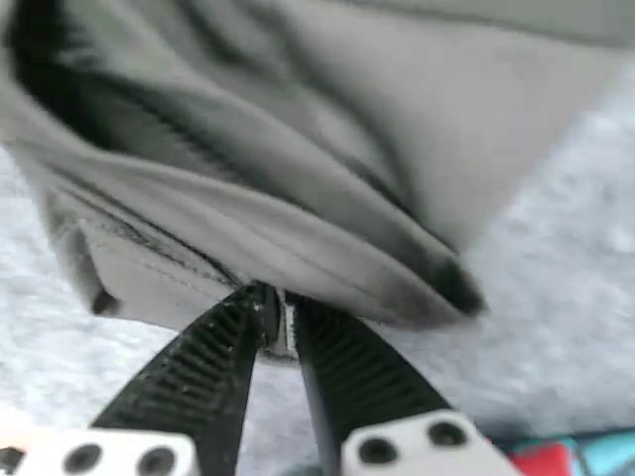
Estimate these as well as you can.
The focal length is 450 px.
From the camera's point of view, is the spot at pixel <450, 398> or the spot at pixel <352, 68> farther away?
spot at pixel <450, 398>
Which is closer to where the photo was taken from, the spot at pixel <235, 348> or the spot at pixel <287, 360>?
spot at pixel <235, 348>
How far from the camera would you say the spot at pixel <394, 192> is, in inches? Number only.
4.4
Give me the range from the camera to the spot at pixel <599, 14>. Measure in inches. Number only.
3.4
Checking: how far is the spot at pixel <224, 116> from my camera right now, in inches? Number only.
4.2
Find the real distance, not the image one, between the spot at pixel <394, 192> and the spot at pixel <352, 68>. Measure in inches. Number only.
1.2
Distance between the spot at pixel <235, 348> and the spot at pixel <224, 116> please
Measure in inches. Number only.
2.1
